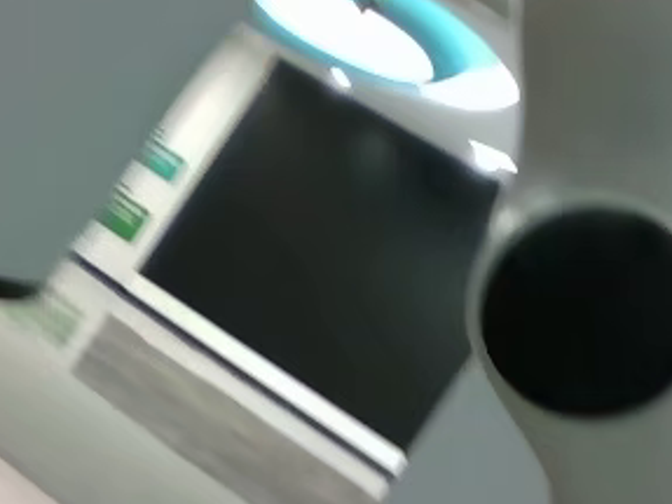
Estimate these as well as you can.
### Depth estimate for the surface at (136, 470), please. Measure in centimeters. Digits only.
465.0

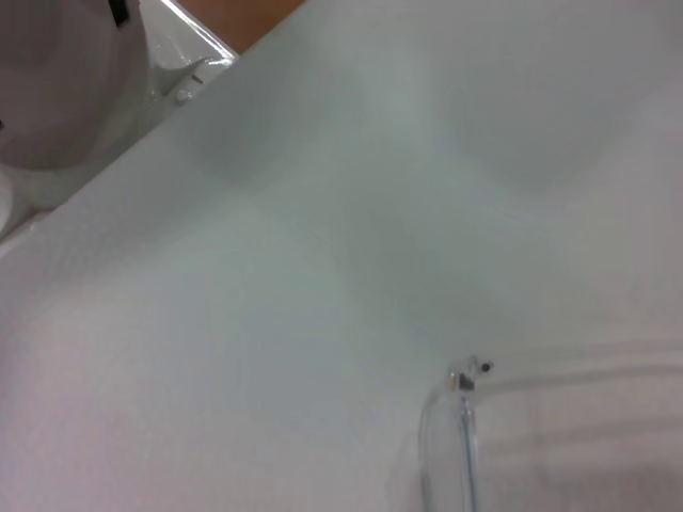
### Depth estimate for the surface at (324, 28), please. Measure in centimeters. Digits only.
26.3

